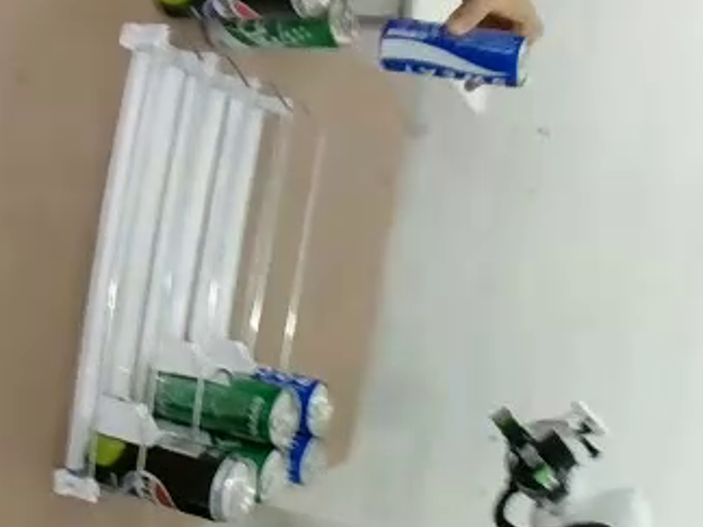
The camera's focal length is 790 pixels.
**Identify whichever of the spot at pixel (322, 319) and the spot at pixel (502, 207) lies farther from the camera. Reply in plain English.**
I think the spot at pixel (502, 207).

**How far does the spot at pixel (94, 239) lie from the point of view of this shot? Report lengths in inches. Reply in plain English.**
I'd say 23.7 inches.

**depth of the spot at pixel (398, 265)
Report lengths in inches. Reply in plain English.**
The depth is 89.2 inches.

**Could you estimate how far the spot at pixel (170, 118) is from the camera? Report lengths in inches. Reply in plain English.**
Close to 26.0 inches.

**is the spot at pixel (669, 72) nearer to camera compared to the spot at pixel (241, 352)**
no

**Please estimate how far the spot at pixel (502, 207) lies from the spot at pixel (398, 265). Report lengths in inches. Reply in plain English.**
13.5 inches

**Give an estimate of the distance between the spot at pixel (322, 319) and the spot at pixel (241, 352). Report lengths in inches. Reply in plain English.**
12.2 inches or so.

